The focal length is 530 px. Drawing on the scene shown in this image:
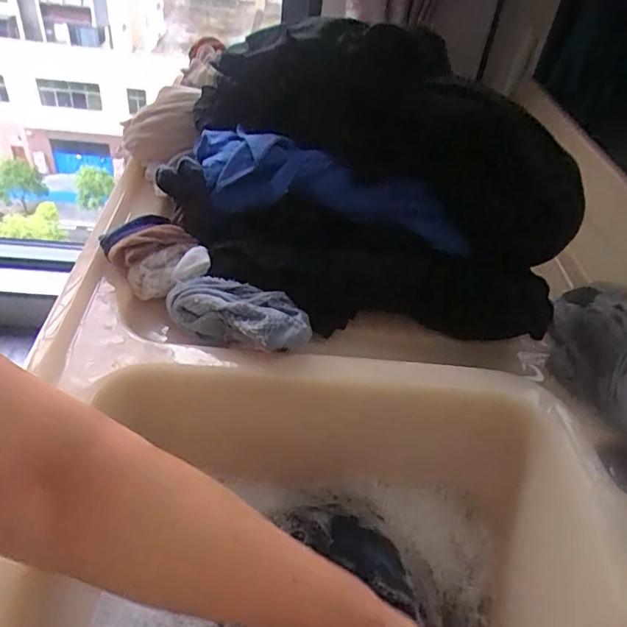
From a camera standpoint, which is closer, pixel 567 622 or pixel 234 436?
pixel 567 622

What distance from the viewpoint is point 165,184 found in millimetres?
501

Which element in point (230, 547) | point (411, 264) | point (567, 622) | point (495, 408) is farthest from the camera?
point (411, 264)

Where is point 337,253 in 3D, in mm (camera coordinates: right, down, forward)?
(22, -56, 494)

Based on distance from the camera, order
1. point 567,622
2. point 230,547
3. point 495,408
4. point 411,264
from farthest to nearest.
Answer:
point 411,264, point 495,408, point 567,622, point 230,547

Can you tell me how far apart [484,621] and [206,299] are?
1.156 feet

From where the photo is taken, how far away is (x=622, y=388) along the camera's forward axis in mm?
445

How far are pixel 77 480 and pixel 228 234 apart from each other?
28.4cm

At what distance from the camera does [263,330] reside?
0.42 metres

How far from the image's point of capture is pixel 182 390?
16.94 inches

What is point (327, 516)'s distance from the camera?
1.483 ft

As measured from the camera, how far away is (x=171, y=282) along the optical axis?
464 millimetres

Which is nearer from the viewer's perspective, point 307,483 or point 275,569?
point 275,569

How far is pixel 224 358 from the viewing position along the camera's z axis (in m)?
0.45

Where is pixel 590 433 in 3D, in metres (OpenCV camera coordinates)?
(0.227, 0.099, 0.436)

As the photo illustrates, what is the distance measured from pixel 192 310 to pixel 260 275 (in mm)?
84

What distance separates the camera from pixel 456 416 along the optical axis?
1.493 feet

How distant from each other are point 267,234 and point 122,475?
0.927 feet

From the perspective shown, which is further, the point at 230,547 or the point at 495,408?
the point at 495,408

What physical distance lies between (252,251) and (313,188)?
84 millimetres

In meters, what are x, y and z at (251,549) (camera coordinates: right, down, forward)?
(-0.035, 0.133, 0.299)

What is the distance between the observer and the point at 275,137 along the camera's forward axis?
1.653ft

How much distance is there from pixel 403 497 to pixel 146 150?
44.6 cm
